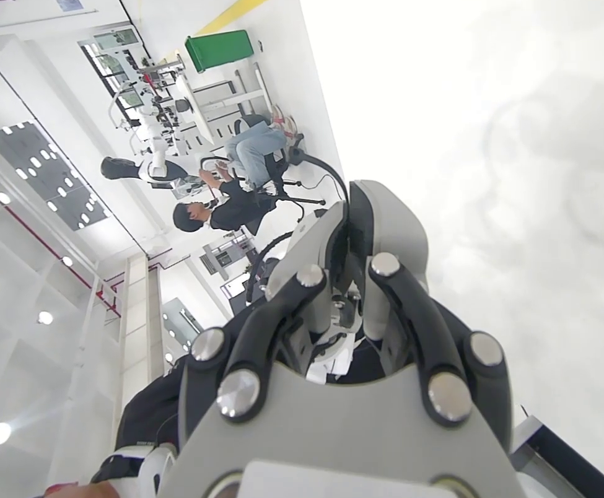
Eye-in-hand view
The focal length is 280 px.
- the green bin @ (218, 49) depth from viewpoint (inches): 81
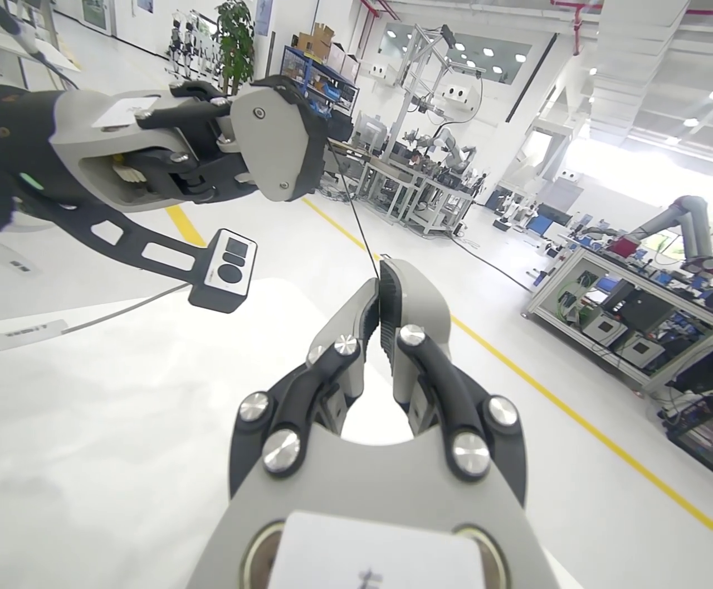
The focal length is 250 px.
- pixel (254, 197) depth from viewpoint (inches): 105
